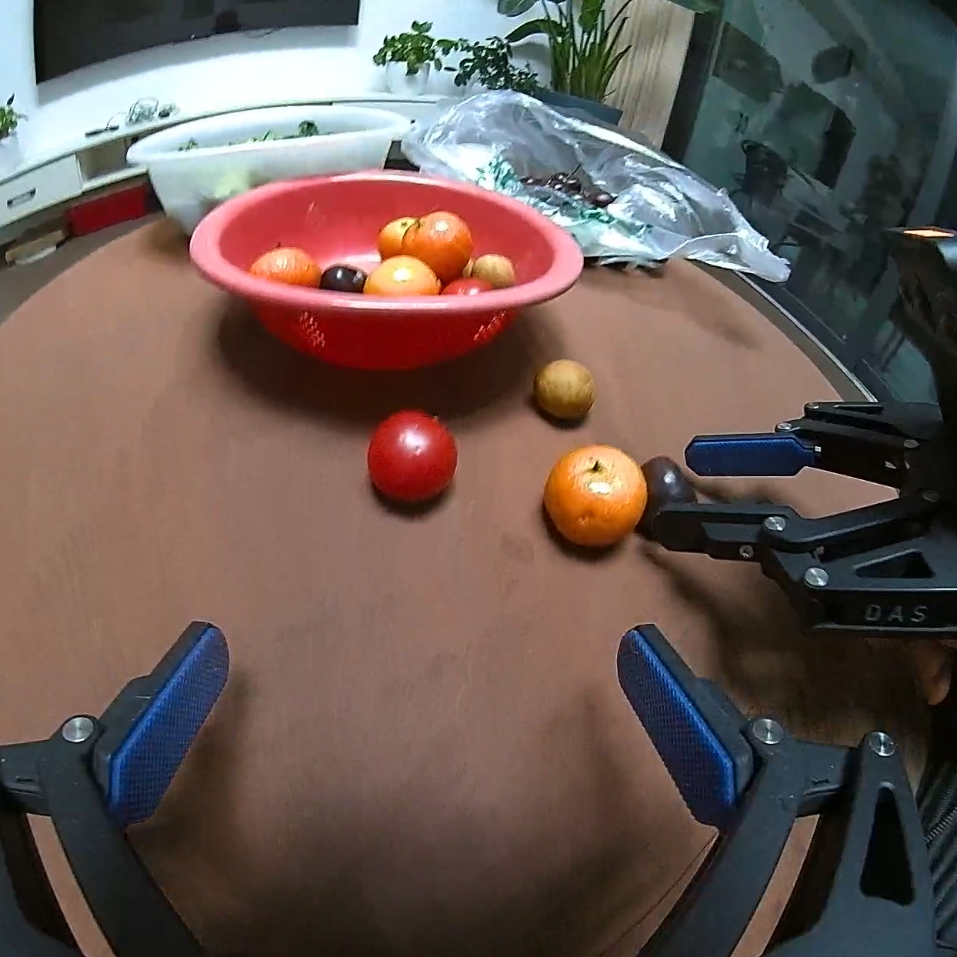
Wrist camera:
Q1. Viewing this image upside down (turned, not mirrored), which side of the red tomato at (411, 456) is the tan round fruit at (564, 389) on, left or right?
A1. left

Q2. Which side of the white basin at (268, 166) would you tap to send it away from the middle of the picture, left or right?
A2. right

Q3. If the red tomato at (411, 456) drifted to the right in the image and the tan round fruit at (564, 389) didn't move, would the two get closer horizontally?
A3. yes

